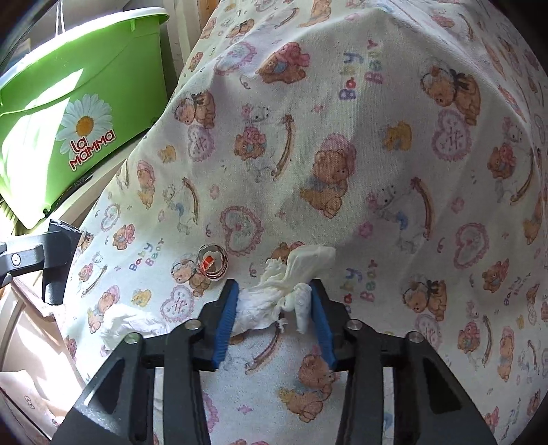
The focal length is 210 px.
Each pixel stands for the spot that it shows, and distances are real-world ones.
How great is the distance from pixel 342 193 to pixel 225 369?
0.402 ft

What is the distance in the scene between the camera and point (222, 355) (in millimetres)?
70

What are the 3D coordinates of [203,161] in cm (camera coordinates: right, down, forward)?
(-5.3, -5.2, 14.7)

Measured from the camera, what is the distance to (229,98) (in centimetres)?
11.9

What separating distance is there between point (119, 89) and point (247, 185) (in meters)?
0.35

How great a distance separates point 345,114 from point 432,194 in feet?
0.22

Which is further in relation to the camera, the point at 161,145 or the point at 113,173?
the point at 113,173

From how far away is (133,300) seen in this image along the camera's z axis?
0.13m

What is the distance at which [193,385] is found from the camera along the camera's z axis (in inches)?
1.80

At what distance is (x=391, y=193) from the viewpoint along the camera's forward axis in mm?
104

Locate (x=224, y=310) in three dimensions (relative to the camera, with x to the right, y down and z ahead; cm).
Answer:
(-2.2, 3.5, 8.6)

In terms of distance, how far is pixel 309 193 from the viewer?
0.405 ft

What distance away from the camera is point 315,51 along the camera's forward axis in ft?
0.28

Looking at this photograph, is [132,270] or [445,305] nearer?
[445,305]

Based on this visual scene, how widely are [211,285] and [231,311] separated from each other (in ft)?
0.16

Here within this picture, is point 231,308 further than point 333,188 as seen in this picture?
No

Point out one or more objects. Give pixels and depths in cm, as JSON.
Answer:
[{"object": "crumpled white tissue", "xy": [277, 297], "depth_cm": 11.3}, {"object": "teddy-bear cloth", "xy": [342, 154], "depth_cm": 10.5}, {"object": "curled orange-and-white paper scrap", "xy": [212, 262], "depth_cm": 13.6}]

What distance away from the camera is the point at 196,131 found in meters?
0.14
